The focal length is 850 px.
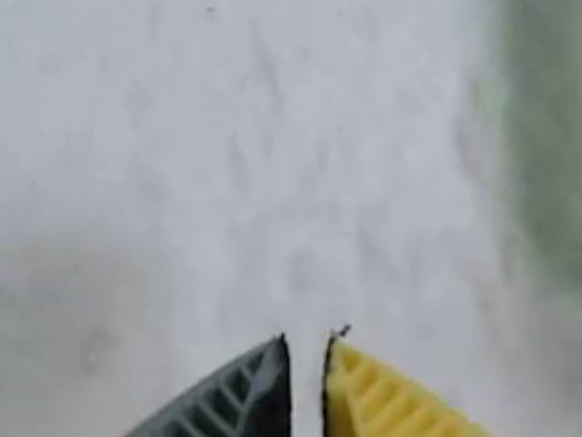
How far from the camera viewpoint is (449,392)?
19.2cm

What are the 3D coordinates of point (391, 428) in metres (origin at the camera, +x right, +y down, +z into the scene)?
(0.013, 0.028, 0.112)

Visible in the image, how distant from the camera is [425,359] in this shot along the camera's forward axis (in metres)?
0.194

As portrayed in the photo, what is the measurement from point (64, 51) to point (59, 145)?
0.078ft

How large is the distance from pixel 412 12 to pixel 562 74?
40 millimetres

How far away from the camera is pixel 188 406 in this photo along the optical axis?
0.116 meters

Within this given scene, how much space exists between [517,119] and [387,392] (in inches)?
4.06

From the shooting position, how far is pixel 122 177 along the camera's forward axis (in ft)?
0.689

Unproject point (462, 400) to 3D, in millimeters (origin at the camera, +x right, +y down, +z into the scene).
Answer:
(39, 42, 192)

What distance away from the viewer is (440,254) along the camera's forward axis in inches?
7.79

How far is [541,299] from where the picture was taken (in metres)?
0.193

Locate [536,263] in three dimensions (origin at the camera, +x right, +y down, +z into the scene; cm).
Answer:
(5.7, 1.1, 19.5)

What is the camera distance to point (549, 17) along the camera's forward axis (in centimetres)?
20.5

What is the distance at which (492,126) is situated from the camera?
0.202m

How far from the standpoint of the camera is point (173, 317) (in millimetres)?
203

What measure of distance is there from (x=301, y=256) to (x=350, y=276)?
1.3 cm

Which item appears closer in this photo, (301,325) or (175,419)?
(175,419)

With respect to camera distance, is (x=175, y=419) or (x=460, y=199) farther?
(x=460, y=199)

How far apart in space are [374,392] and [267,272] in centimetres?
8.5

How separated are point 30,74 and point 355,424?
14.1cm
